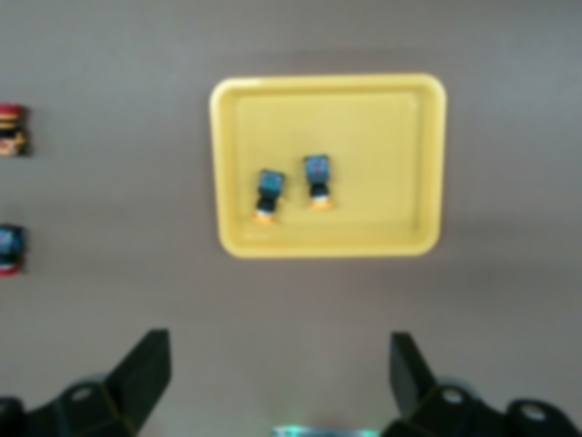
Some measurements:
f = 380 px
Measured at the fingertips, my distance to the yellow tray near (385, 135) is 449 mm.
